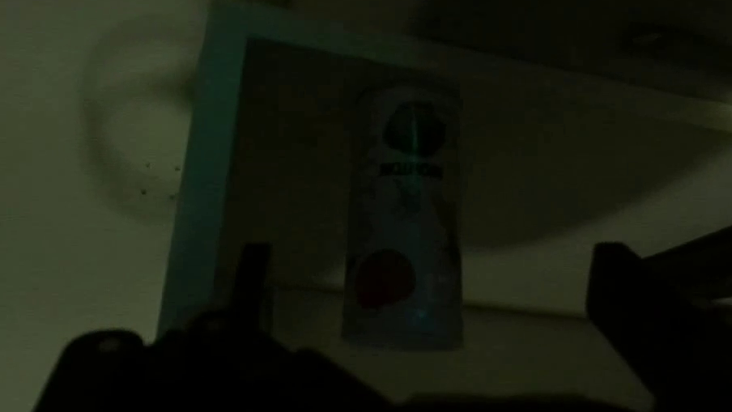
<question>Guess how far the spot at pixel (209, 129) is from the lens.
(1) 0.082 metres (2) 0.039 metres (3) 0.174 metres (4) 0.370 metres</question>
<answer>(3) 0.174 metres</answer>
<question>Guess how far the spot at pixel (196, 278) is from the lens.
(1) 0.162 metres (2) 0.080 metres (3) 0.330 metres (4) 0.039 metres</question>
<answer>(1) 0.162 metres</answer>
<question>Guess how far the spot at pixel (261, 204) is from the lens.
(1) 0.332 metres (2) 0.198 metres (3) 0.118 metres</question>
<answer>(1) 0.332 metres</answer>
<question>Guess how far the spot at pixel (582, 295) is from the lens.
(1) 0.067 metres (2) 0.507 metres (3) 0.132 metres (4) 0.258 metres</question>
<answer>(2) 0.507 metres</answer>
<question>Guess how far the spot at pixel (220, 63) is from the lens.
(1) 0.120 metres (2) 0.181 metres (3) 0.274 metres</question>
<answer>(2) 0.181 metres</answer>
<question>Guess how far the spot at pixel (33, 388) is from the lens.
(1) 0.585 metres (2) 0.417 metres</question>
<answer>(1) 0.585 metres</answer>
